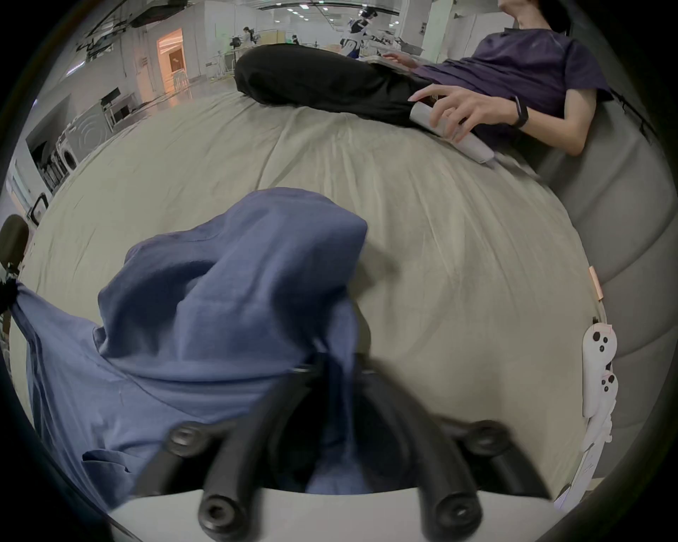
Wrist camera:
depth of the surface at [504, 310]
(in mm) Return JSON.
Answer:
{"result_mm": 129}
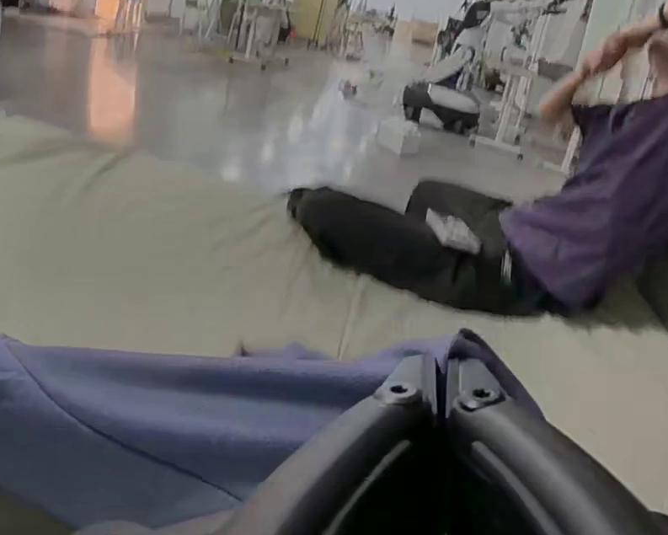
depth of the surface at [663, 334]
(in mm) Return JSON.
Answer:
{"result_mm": 754}
